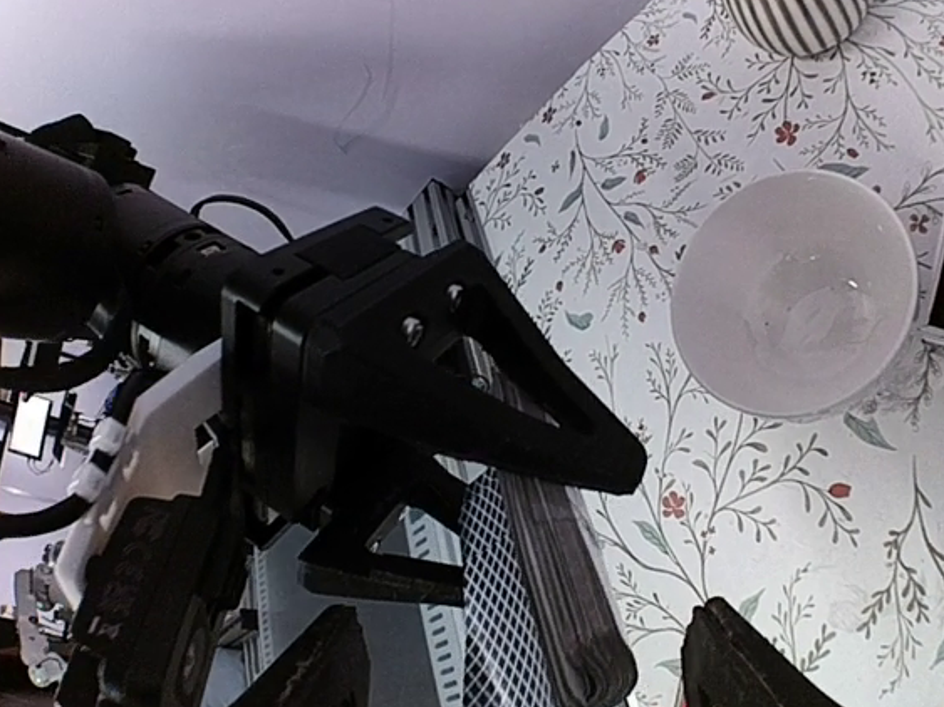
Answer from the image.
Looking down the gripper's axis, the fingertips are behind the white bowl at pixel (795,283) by 19.0 cm.
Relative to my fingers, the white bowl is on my right.
